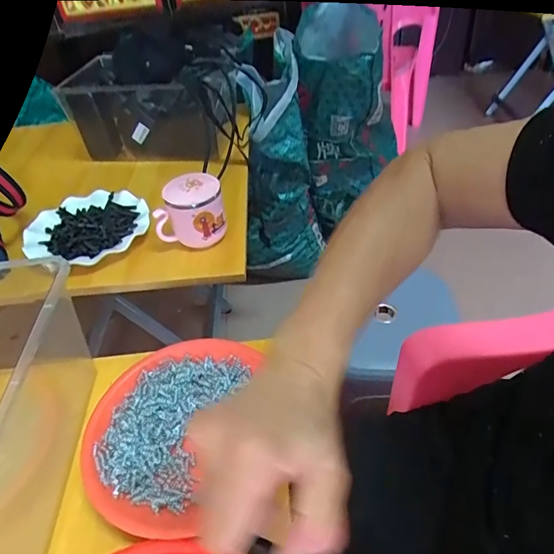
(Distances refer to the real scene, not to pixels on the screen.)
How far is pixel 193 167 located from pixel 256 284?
49.7 cm

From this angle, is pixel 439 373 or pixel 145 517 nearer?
pixel 145 517

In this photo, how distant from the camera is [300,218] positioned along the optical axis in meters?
1.189

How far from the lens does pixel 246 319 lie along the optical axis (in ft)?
4.034

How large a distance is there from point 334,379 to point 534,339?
0.330 metres

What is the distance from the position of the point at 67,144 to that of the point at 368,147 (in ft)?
2.296

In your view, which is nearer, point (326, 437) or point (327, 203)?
point (326, 437)

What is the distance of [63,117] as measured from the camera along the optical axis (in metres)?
0.812

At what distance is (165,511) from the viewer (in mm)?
376

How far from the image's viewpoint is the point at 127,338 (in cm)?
94.2

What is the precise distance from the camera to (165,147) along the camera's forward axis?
0.835 metres

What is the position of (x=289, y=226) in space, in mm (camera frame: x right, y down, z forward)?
(32, -131, 1172)

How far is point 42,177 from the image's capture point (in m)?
0.811

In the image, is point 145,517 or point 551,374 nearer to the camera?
point 145,517

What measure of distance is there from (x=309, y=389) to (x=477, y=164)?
0.871 ft

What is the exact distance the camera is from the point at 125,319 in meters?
0.916

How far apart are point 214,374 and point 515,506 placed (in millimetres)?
289

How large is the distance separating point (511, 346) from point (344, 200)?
809mm

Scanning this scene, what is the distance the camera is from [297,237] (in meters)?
1.210

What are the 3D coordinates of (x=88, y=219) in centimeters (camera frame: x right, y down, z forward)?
(-28.1, -8.5, 66.4)

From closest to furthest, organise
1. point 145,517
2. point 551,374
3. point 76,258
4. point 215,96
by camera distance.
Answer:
point 145,517 < point 551,374 < point 76,258 < point 215,96

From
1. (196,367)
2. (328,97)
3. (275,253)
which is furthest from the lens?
(275,253)

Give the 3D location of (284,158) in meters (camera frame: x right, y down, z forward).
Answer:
(0.017, -0.261, 0.983)
